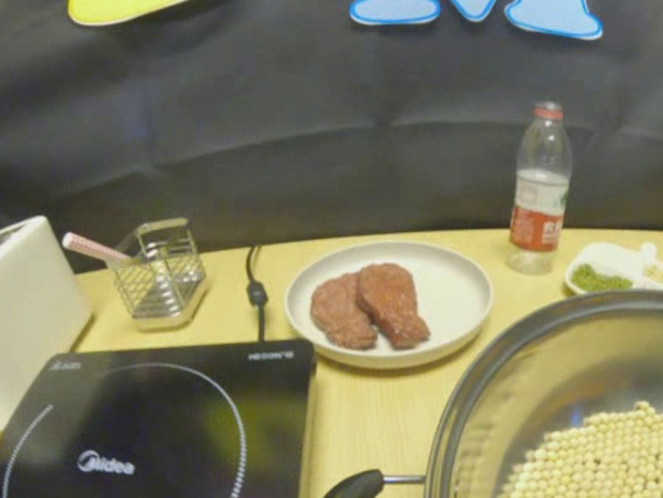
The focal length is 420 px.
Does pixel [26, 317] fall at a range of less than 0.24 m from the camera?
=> No
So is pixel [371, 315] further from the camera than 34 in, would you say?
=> No
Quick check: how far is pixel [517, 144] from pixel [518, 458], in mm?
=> 484
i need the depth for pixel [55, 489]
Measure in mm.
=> 185
